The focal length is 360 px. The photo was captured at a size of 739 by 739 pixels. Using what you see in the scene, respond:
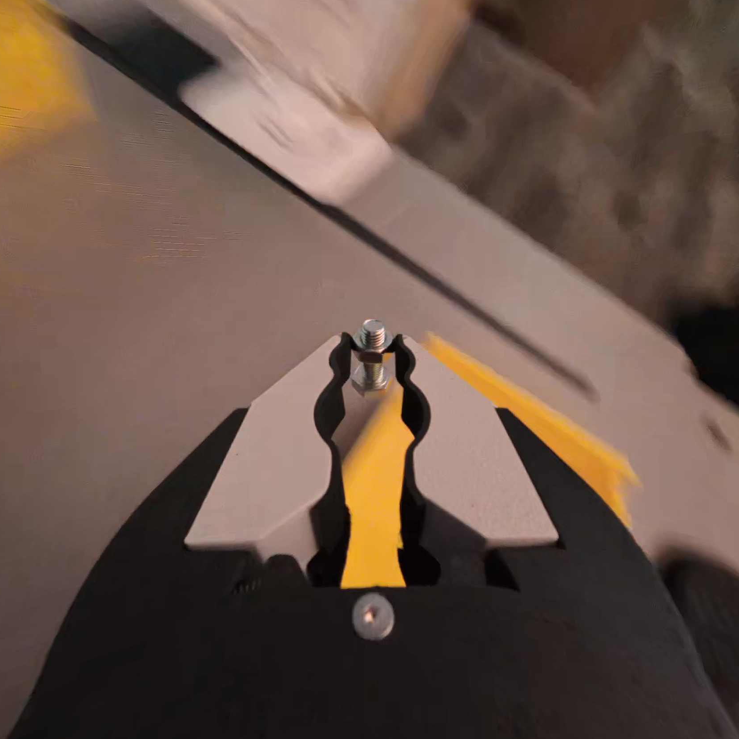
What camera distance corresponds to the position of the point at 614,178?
73.40 inches

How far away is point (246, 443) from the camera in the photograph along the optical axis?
0.084 meters

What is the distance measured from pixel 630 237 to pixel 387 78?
1925mm

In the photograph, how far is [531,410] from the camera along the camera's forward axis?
12.06 inches

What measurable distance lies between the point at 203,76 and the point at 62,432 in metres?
0.490

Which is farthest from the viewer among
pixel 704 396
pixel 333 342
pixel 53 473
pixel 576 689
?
pixel 704 396

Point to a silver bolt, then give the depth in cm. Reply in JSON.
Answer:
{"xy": [371, 363], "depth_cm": 15.2}

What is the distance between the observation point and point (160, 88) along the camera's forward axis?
46.9 cm

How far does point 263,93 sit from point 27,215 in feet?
1.078

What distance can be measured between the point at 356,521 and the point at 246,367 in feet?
0.608

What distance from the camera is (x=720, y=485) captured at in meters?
0.478

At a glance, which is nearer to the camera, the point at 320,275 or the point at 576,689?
the point at 576,689

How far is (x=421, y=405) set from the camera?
9.6 centimetres

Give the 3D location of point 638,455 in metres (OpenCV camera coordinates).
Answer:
(0.337, 0.108, 0.440)

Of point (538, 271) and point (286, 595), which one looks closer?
point (286, 595)

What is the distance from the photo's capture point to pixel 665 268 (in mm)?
1682

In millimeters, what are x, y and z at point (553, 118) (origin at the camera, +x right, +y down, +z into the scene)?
(1017, -1389, 1943)

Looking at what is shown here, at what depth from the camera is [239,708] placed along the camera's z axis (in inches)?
1.68
